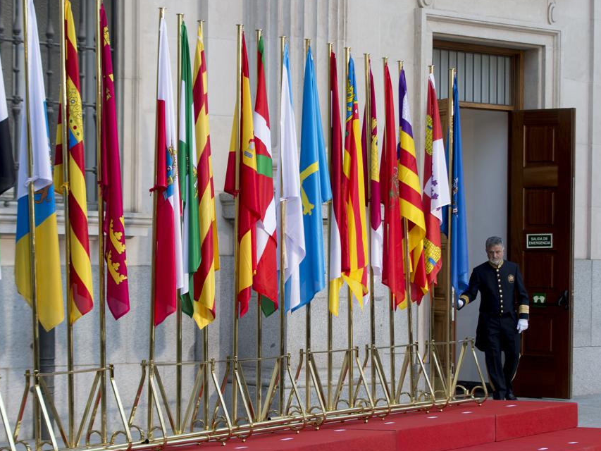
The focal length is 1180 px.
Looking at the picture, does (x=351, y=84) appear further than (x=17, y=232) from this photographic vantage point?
Yes

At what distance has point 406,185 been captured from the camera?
902 centimetres

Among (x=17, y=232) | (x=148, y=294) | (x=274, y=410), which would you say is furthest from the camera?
(x=148, y=294)

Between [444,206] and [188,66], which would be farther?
[444,206]

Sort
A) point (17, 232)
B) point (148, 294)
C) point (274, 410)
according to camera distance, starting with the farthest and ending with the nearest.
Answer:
point (148, 294)
point (274, 410)
point (17, 232)

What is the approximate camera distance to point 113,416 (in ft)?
31.4

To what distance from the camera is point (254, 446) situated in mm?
7385

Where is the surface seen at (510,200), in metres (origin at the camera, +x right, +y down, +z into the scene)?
(2.29, -0.27, 12.91)

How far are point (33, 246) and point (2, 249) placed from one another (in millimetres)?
2534

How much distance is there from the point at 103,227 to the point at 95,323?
2.46 metres

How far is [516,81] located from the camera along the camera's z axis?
13.3 meters

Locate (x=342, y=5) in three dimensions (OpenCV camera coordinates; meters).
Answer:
(0.38, -1.99, 10.71)

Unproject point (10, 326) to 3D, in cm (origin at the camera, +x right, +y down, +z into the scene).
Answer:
(-223, 78, 907)

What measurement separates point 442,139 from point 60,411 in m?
3.74

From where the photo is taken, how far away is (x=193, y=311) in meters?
7.76

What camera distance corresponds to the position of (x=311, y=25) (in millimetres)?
10501

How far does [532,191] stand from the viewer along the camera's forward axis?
1271 centimetres

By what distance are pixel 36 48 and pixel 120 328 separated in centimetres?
346

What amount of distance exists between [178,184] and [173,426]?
153 centimetres

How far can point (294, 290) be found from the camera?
8.15 meters

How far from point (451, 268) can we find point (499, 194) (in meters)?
3.81

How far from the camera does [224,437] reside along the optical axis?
25.1ft

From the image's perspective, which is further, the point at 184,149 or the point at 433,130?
the point at 433,130
